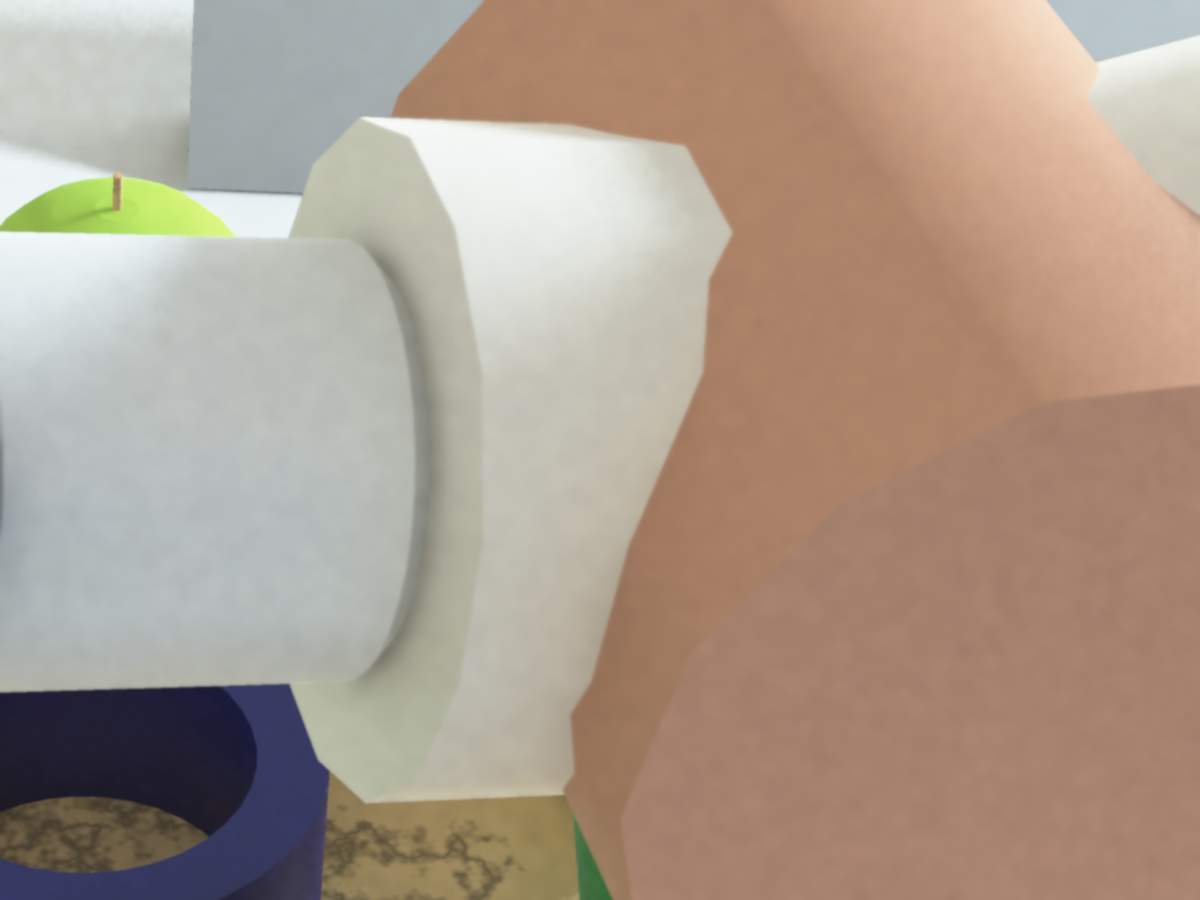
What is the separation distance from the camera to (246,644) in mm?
423

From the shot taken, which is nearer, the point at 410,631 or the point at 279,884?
the point at 410,631

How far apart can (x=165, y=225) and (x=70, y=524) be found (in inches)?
21.08

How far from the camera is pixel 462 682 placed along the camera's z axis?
416 millimetres

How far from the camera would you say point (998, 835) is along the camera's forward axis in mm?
436

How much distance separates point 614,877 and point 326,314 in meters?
0.075

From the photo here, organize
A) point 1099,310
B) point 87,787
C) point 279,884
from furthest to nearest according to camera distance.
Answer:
point 87,787, point 279,884, point 1099,310

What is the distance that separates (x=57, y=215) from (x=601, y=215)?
528 mm

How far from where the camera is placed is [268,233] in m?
2.292

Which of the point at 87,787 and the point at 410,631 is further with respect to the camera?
the point at 87,787

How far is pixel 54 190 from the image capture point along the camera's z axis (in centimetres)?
95.0

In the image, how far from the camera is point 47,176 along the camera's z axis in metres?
2.319

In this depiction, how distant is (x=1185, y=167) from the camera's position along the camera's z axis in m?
0.448

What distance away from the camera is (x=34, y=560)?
405 mm

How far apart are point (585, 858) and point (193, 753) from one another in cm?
12.0

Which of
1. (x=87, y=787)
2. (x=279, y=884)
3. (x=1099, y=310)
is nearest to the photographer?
(x=1099, y=310)

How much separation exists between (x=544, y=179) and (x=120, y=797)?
46.3 cm

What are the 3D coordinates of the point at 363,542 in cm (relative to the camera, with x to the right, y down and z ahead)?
(-2.7, 1.1, 42.0)

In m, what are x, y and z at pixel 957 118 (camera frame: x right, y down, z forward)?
(0.043, -0.040, 0.440)

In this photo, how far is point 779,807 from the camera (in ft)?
1.379

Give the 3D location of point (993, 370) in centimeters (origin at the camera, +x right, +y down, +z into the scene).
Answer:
(4.3, -0.9, 40.0)

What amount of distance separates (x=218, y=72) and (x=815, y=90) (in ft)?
6.080

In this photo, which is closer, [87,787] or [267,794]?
[267,794]
